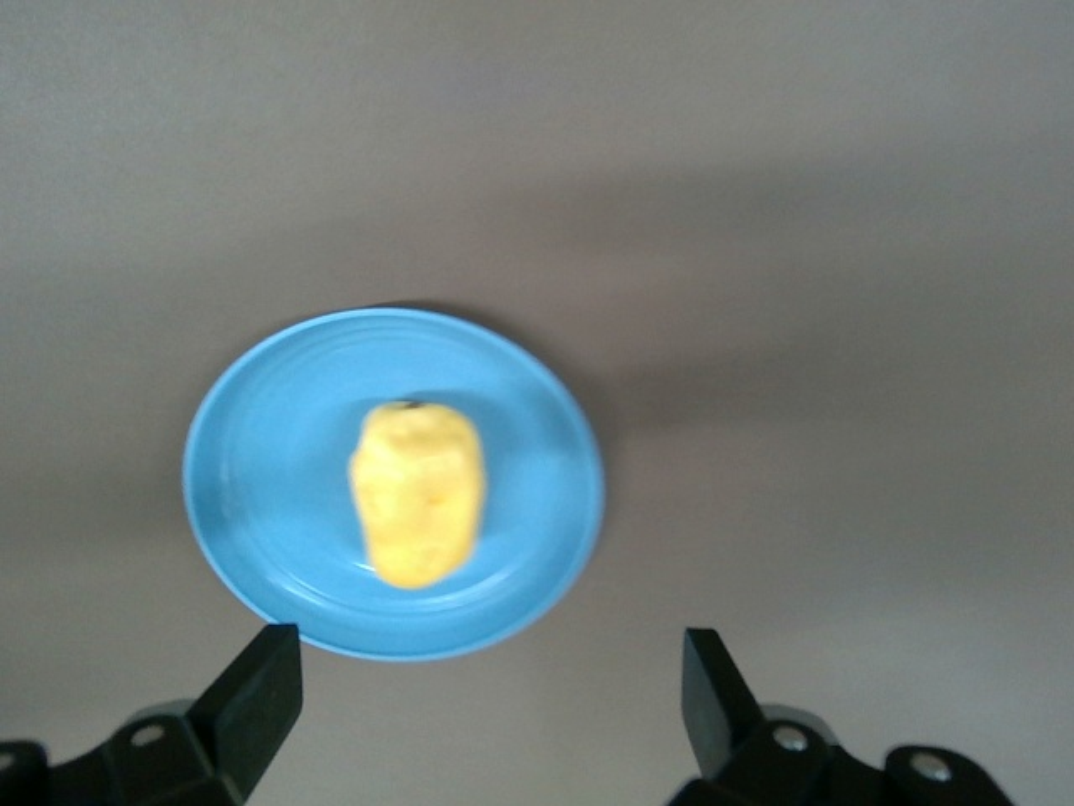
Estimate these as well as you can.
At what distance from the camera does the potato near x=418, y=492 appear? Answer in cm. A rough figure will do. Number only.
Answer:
28
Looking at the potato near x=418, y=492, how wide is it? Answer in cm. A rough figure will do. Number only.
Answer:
6
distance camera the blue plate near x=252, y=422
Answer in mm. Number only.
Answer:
311
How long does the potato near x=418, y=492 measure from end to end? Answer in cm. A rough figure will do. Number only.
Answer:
9
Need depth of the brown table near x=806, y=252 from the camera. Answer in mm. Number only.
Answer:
311
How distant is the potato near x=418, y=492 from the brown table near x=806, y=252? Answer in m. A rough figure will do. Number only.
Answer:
0.21
